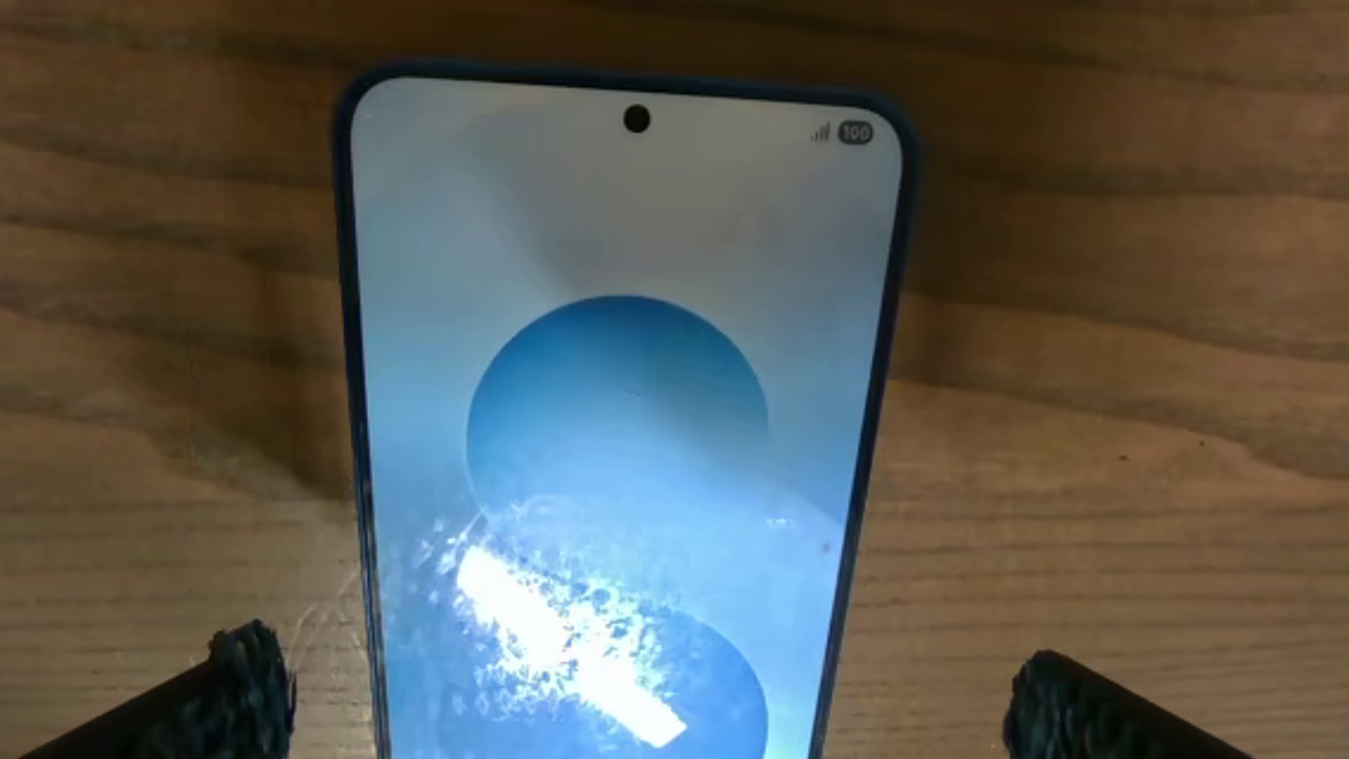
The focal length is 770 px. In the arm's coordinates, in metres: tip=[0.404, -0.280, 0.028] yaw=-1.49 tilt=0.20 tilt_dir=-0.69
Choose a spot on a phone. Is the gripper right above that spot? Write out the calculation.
Phone: at (624, 236)
Spot straight below the gripper: (619, 597)
Error right in the image ≈ 0.001 m
Error up in the image ≈ 0.054 m
Image right, in the arm's axes = (cos(yaw), sin(yaw)) = (cos(-1.49), sin(-1.49)) = (0.081, -0.997)
Image up, in the arm's axes = (-sin(yaw), cos(yaw)) = (0.997, 0.081)
Move = error right × image right + error up × image up = 0.001 × (0.081, -0.997) + 0.054 × (0.997, 0.081) = (0.054, 0.003) m
New position = tip + move = (0.404, -0.280) + (0.054, 0.003) = (0.458, -0.277) m
Distance to move = √(0.054² + 0.003²) = 0.054 m
Lined up (within 0.02 m)? 0.054 ≥ 0.02, so no
